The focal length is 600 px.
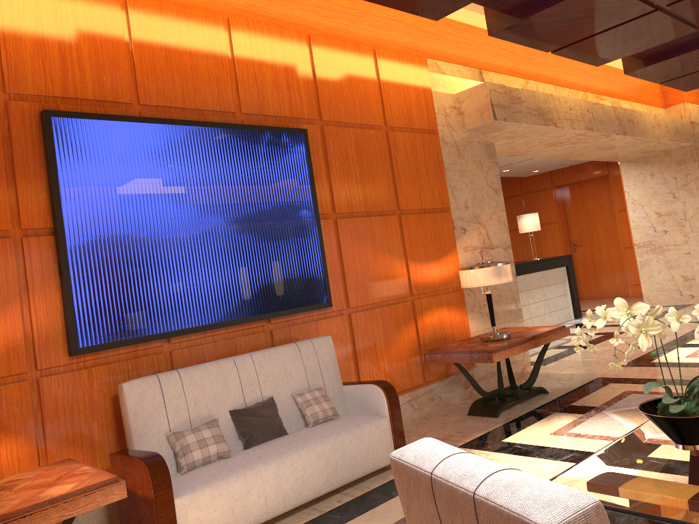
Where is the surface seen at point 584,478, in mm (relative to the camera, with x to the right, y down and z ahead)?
(866, 887, 2227)

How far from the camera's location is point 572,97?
27.7ft

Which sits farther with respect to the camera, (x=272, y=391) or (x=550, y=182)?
(x=550, y=182)

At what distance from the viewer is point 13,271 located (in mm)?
3373

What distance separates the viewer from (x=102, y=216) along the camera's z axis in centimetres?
370

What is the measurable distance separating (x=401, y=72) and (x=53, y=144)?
3.43m

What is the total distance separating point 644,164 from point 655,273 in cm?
202

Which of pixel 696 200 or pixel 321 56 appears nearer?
pixel 321 56

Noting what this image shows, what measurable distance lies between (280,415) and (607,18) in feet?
14.4

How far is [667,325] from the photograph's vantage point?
2.33 metres

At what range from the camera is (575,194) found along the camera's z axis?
45.6ft

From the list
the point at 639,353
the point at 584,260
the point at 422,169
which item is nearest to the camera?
the point at 422,169

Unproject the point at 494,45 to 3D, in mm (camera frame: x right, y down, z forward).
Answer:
(1729, -2295, 7210)

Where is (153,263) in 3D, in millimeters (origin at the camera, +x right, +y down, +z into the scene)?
(-1256, 166, 3872)

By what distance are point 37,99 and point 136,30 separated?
85cm

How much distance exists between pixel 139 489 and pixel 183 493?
23 centimetres

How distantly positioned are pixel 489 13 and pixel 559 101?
2.45 metres

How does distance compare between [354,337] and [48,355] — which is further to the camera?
[354,337]

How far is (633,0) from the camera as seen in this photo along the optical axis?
16.6 ft

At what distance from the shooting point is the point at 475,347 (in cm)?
507

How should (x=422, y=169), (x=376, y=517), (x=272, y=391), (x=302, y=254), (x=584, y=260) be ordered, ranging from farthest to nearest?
1. (x=584, y=260)
2. (x=422, y=169)
3. (x=302, y=254)
4. (x=272, y=391)
5. (x=376, y=517)

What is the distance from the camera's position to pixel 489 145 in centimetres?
686

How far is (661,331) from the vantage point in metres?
2.36
